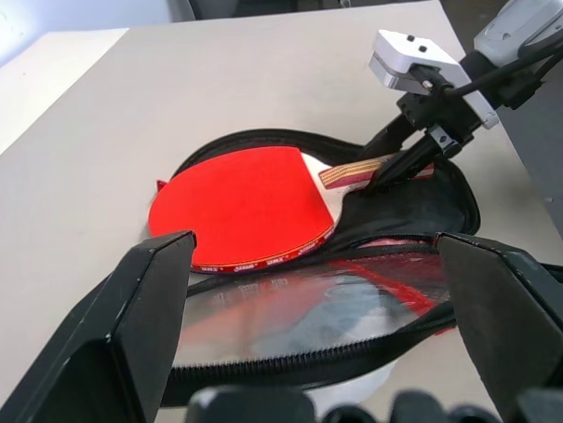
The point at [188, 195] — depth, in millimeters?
Estimated at 330 mm.
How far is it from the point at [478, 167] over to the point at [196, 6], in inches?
42.7 in
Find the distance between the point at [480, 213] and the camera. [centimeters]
Its depth is about 29.2 cm.
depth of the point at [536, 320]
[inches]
Around 2.5 in.
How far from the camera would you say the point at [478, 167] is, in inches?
I'd estimate 12.9 in.
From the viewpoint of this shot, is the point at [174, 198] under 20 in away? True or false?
True
